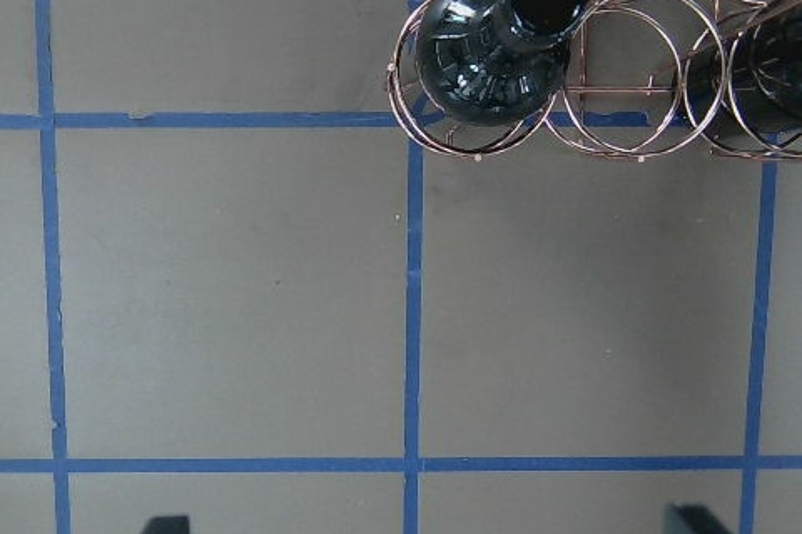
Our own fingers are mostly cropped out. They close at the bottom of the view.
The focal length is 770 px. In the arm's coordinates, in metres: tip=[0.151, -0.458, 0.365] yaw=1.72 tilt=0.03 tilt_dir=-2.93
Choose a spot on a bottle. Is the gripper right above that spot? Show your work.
Bottle: pixel (497, 29)
Spot straight below the gripper: (385, 293)
Gap right in the picture ~ 0.040 m
Gap up in the picture ~ 0.130 m
Picture right, in the arm's axes = (cos(yaw), sin(yaw)) = (cos(1.72), sin(1.72)) = (-0.149, 0.989)
Picture up, in the arm's axes = (-sin(yaw), cos(yaw)) = (-0.989, -0.149)
Move = gap right * picture right + gap up * picture up = 0.040 * (-0.149, 0.989) + 0.130 * (-0.989, -0.149) = (-0.135, 0.020) m
Goal = tip + move = (0.151, -0.458) + (-0.135, 0.020) = (0.016, -0.438) m
Distance to move = sqrt((-0.135)**2 + 0.020**2) = 0.136 m
Lined up (within 0.02 m)? 0.136 >= 0.02, so no
